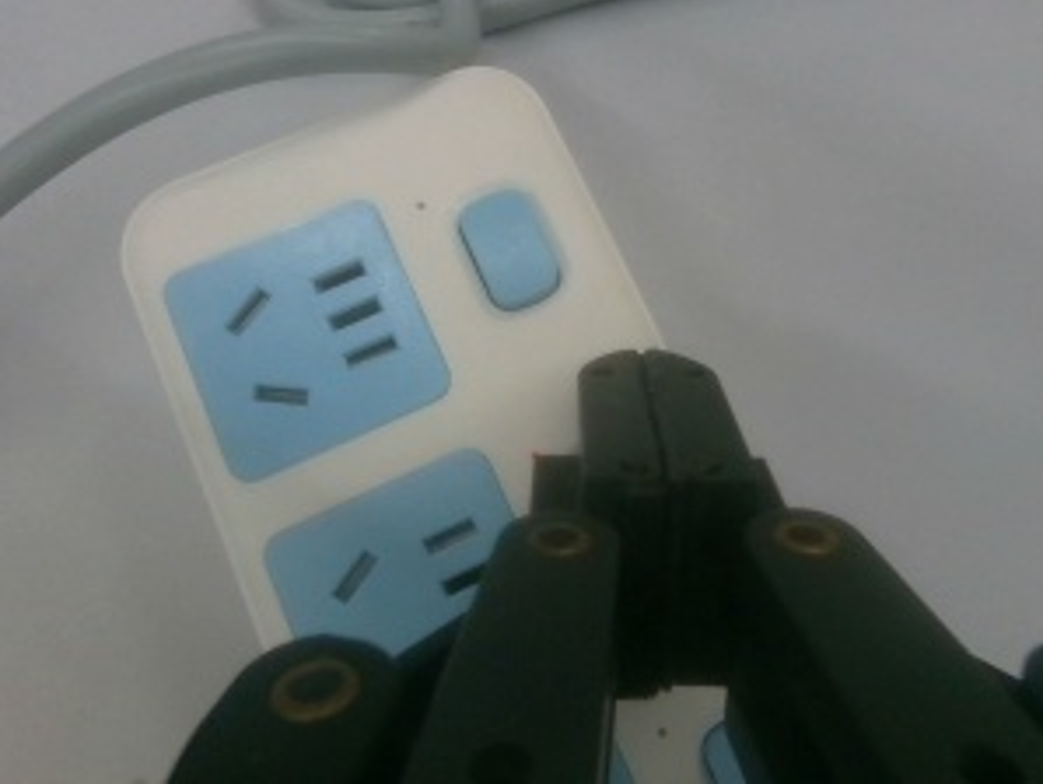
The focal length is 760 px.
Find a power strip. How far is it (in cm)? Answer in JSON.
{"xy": [386, 292], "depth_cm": 11.5}
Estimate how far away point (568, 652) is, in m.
0.06
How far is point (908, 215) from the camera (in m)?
0.15
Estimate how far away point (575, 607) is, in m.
0.06
